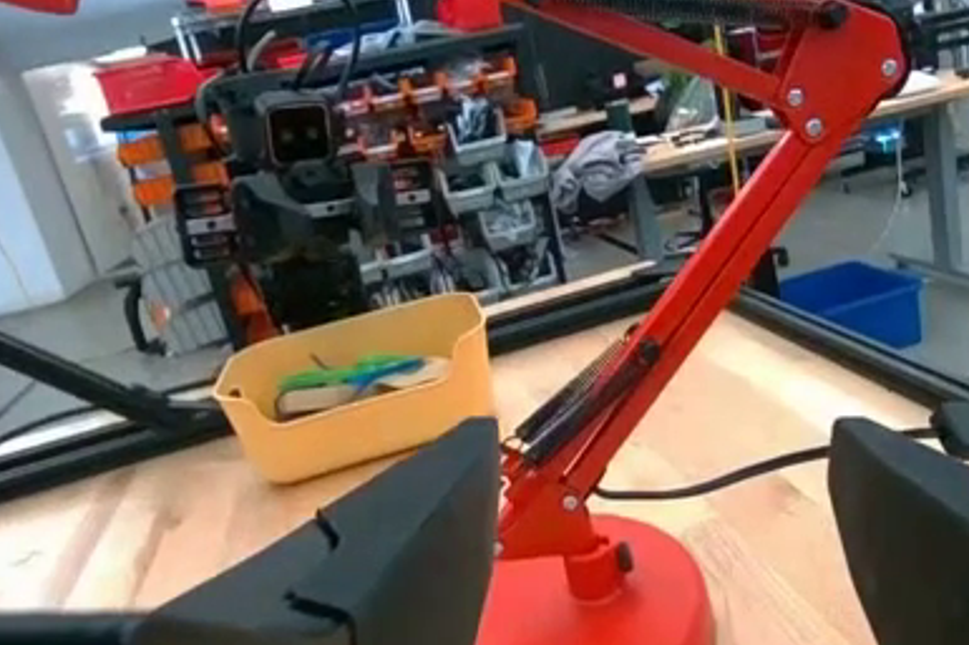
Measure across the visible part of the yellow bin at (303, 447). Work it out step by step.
Physical span ≈ 18.4 cm
Opposite edges: (233, 424), (487, 353)
Apparent span = √((487 − 233)² + (424 − 353)²) = 264 px
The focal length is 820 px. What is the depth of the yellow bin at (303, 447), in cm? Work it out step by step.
Depth = focal length × physical span ÷ apparent span = 820 × 18.4 ÷ 264 = 57.2 cm
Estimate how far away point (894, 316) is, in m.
2.626
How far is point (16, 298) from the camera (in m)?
4.780
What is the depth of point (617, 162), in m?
2.293
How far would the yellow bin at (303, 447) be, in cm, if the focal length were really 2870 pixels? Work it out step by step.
Depth = focal length × physical span ÷ apparent span = 2870 × 18.4 ÷ 264 = 200.0 cm
